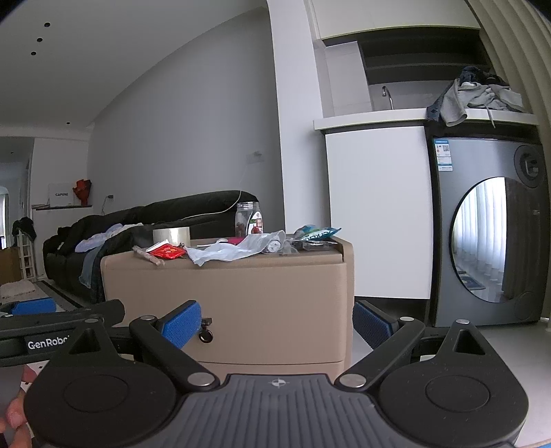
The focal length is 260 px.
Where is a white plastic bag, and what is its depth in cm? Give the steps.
Pixel: (253, 243)
Edges: (190, 258), (285, 238)
Span in the image = √((285 - 190)² + (258 - 238)²) = 97 px
True span ≈ 15.1 cm
Depth = focal length · true span / span in the image = 260 · 15.1 / 97 = 40.5 cm
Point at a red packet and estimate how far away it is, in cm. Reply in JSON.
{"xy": [167, 251], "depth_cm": 41.7}
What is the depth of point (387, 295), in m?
1.009
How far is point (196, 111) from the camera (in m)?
2.031
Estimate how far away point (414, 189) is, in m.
0.900
